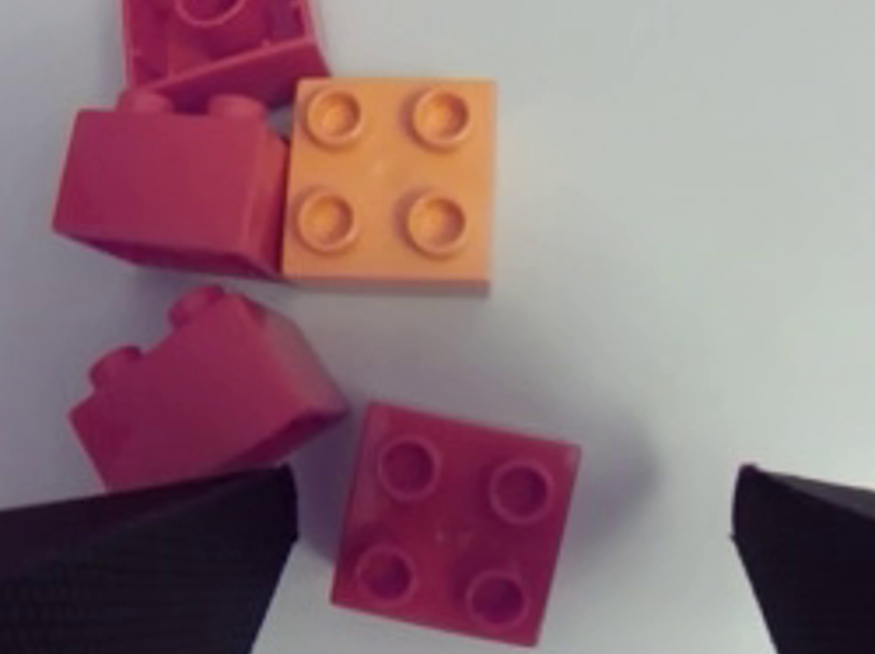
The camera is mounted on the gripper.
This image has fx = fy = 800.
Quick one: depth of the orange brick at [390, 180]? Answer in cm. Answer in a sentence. The camera sees the orange brick at [390, 180] at a depth of 11.6 cm.
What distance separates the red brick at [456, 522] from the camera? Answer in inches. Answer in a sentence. The depth of the red brick at [456, 522] is 4.3 in.
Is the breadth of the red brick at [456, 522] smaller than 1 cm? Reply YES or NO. NO
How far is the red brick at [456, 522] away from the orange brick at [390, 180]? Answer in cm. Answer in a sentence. Taking depth into account, the red brick at [456, 522] and the orange brick at [390, 180] are 5.1 cm apart.
